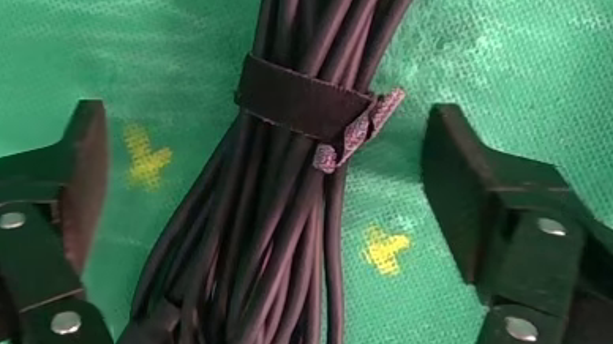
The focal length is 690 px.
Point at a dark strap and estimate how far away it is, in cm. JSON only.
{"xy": [332, 114], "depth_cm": 14.3}
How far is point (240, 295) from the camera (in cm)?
15.3
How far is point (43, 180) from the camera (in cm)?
13.0
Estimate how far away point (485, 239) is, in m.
0.129
